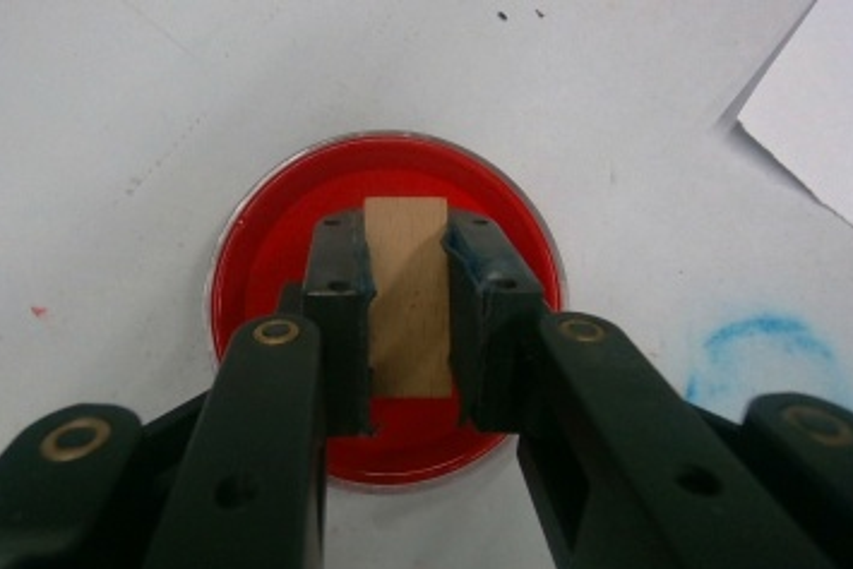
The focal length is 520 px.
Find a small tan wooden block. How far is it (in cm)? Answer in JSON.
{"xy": [404, 222], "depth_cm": 9.0}
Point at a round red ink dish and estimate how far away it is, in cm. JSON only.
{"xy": [366, 164], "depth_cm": 11.9}
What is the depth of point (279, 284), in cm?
11.6
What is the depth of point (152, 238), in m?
0.129
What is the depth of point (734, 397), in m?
0.124
